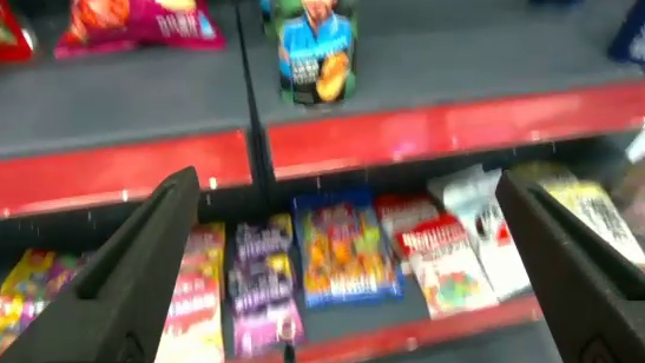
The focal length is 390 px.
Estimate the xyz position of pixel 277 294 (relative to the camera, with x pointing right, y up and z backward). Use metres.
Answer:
(-0.073, -0.189, -0.626)

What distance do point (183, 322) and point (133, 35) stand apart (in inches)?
16.33

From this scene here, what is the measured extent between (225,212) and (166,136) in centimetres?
48.0

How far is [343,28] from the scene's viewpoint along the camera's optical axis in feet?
0.900

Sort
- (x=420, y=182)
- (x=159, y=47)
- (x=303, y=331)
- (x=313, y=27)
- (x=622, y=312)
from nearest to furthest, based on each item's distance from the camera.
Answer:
(x=622, y=312) → (x=313, y=27) → (x=159, y=47) → (x=303, y=331) → (x=420, y=182)

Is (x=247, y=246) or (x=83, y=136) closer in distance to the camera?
(x=83, y=136)

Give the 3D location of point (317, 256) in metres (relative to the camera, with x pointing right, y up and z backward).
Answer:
(-0.007, -0.132, -0.658)

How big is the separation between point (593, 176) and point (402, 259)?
525mm

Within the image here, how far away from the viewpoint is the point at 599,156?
90.2 cm

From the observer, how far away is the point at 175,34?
15.71 inches

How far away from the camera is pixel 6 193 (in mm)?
281

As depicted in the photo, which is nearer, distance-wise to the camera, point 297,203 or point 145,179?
point 145,179

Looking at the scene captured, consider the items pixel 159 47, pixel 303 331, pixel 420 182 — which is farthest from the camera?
pixel 420 182

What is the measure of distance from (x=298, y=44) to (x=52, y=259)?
0.679m

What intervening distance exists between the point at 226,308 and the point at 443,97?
1.588 ft

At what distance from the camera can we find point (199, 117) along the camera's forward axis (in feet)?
0.999

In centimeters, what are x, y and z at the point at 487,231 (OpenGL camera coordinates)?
(30.2, -9.3, -69.0)

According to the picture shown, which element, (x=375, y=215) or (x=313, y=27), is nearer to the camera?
(x=313, y=27)

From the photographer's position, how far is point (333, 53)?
28.4 cm

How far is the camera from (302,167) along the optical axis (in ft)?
1.009

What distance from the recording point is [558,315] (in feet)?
0.306

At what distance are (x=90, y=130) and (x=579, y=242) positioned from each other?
0.319 m

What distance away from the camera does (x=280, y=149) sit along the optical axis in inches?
11.86
